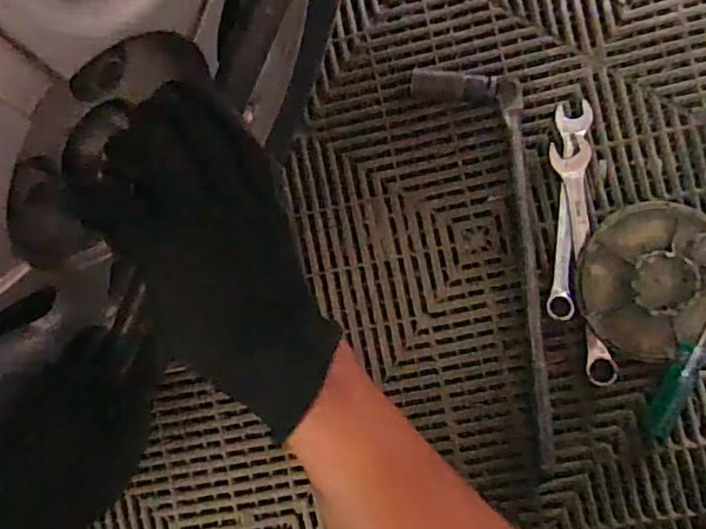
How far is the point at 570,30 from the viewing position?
0.552 meters

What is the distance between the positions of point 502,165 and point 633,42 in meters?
0.166

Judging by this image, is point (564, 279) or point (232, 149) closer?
point (232, 149)

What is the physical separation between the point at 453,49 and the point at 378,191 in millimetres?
156

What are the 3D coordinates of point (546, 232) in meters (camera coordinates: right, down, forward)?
(0.182, -0.031, 0.558)

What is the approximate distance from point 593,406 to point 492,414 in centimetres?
9.1

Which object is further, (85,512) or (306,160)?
(306,160)

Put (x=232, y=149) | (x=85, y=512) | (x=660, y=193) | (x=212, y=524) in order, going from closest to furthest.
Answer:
(x=232, y=149)
(x=85, y=512)
(x=660, y=193)
(x=212, y=524)

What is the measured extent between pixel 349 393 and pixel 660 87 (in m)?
0.445

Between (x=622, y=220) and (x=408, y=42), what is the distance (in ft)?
0.866

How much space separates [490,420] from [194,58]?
0.415 meters

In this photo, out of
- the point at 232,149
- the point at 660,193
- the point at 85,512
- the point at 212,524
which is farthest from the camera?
the point at 212,524

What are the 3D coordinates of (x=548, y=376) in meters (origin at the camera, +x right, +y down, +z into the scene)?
(0.179, 0.102, 0.550)

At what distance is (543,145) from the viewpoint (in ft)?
1.826

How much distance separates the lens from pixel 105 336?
366 millimetres

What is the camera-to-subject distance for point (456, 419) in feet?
1.889

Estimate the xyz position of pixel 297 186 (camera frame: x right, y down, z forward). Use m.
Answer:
(-0.055, -0.079, 0.588)

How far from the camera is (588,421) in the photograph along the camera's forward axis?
55.2 cm

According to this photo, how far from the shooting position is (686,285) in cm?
52.8

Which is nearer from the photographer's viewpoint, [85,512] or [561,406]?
[85,512]

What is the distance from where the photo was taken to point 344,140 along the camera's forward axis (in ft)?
1.912

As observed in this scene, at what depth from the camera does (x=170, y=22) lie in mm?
299

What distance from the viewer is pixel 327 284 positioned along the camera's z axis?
58.8 cm
